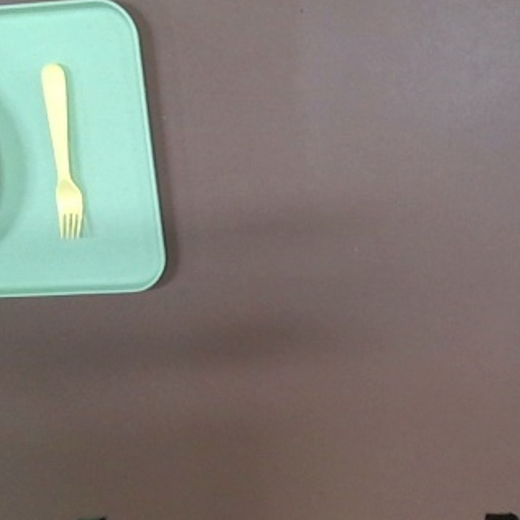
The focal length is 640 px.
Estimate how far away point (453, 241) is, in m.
0.585
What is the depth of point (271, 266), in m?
0.605
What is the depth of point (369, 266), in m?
0.597
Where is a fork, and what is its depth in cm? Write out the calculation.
Pixel: (53, 77)
Opposite edges: (53, 64), (74, 236)
Size in the image = √((74 − 53)² + (236 − 64)²) = 173 px
True size ≈ 15.8 cm
Depth = focal length × true size ÷ size in the image = 640 × 15.8 ÷ 173 = 58.5 cm
